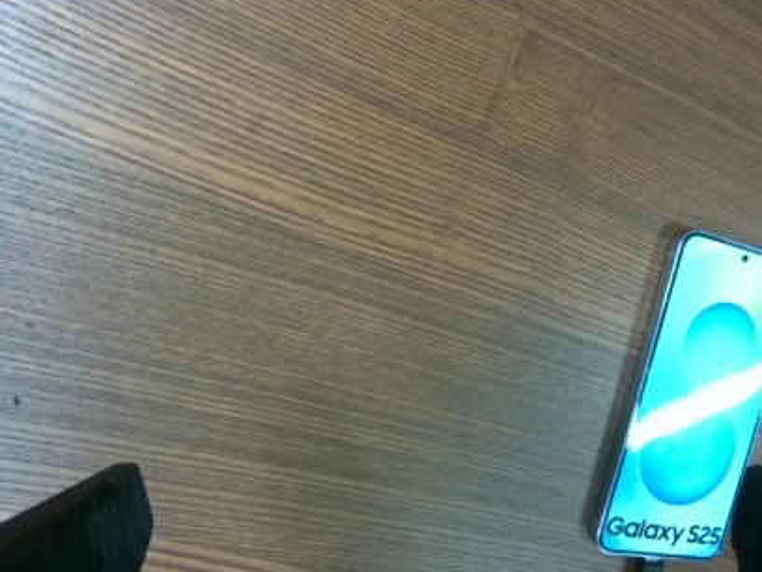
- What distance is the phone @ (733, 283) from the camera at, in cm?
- 26.6 centimeters.
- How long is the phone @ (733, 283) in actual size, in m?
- 0.145 meters.
